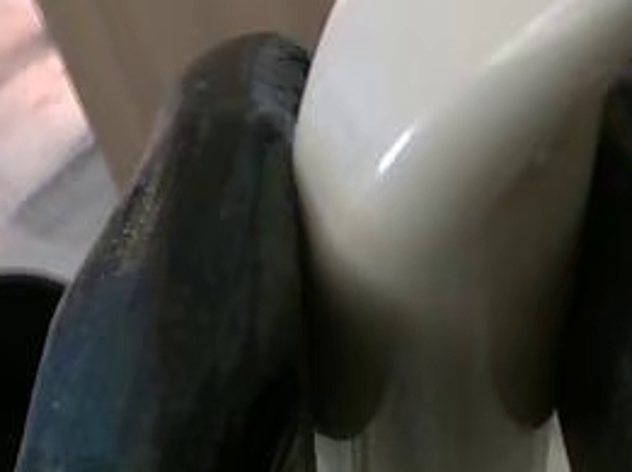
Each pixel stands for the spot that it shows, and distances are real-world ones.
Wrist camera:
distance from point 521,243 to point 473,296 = 5 millimeters
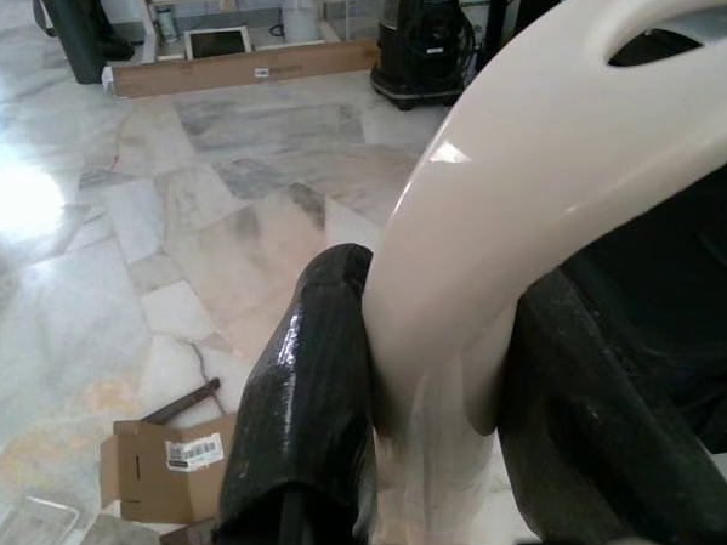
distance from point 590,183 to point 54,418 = 1017 millimeters
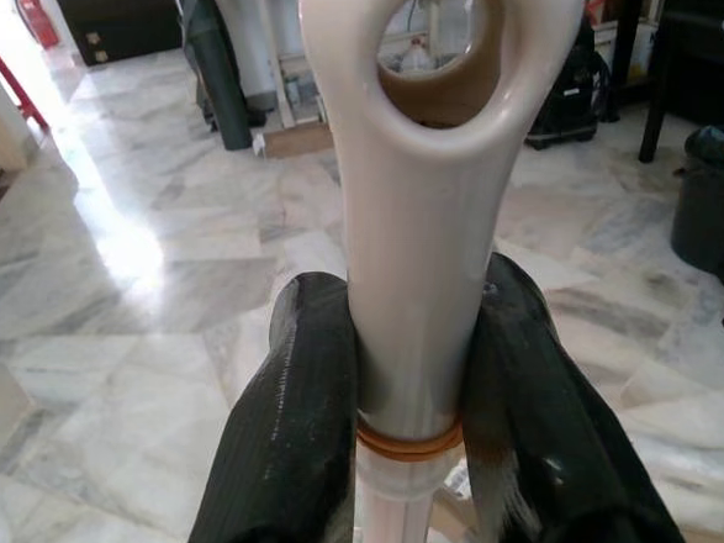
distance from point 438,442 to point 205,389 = 1112 millimeters
